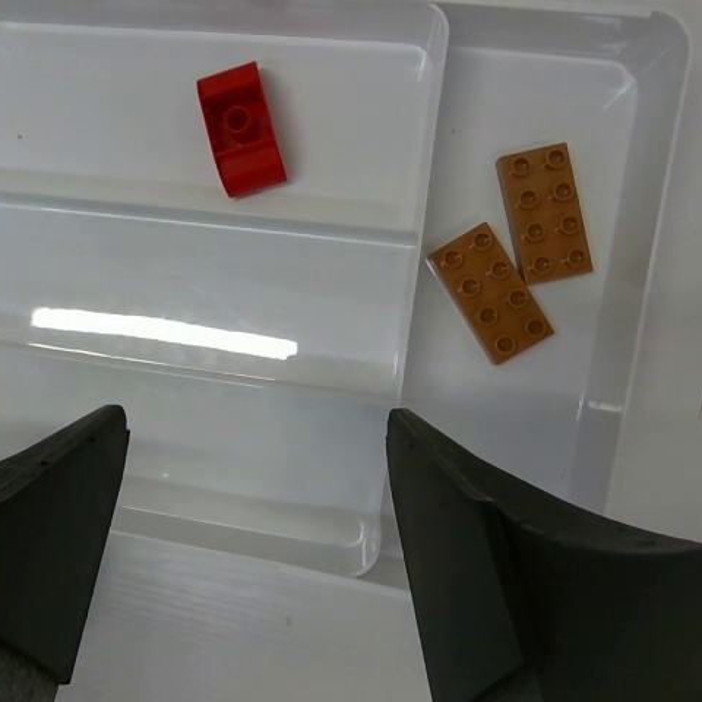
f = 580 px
### With x growing to the right, is centre_x minus the red lego seen at <231, 98>'s x greater than zero?
yes

### Of the two sideways gaps around the red lego seen at <231, 98>, is the gap to the left border the larger one?
no

### Suppose another picture is butted against this photo's right edge. Is the orange studded plastic brick seen at <476, 269> nearer that shared border than the opposite edge?
yes

### If something struck the orange studded plastic brick seen at <476, 269> on its right as seen in the photo, would the orange studded plastic brick seen at <476, 269> move toward the middle or the edge of the frame?
the middle

